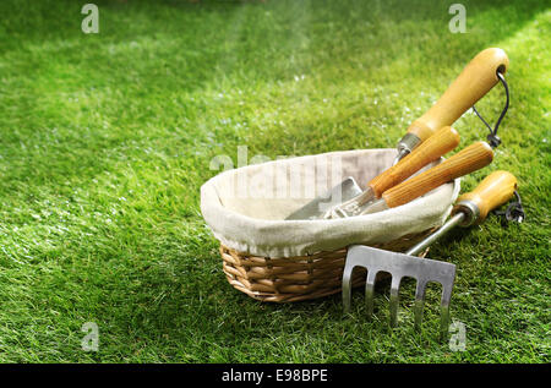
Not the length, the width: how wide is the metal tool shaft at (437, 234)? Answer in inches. 0.4 in
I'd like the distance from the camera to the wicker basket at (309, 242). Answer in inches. 36.4 in
